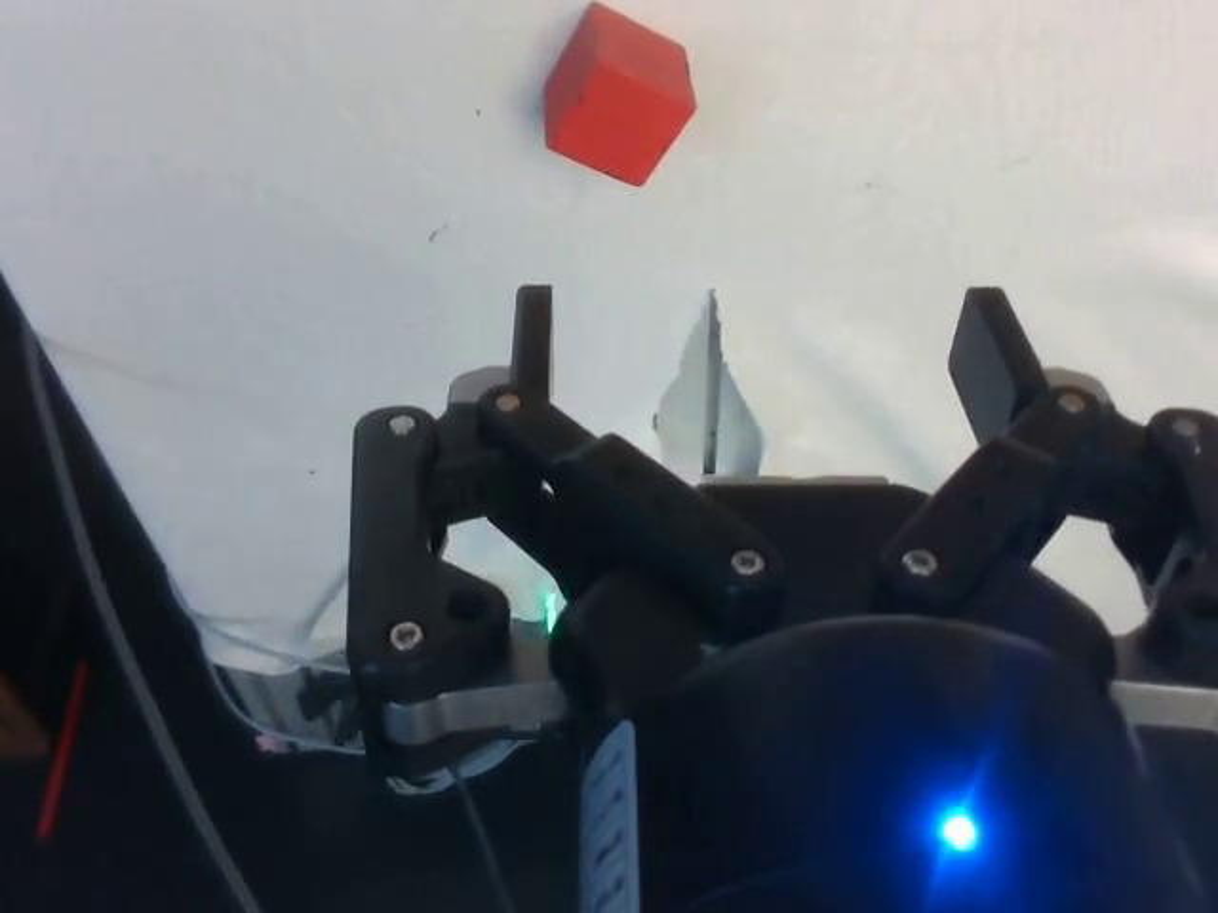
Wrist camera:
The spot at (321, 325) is 0.0 centimeters above the table.
